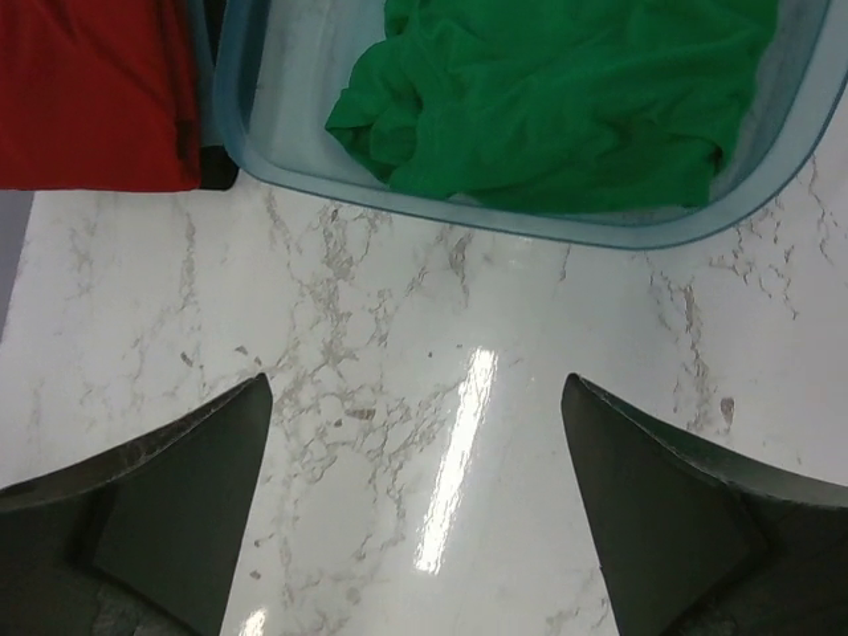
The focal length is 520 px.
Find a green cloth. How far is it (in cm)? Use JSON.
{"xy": [539, 105], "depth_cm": 26.6}
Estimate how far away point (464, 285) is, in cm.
35.9
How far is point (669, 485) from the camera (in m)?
0.087
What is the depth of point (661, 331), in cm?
30.7
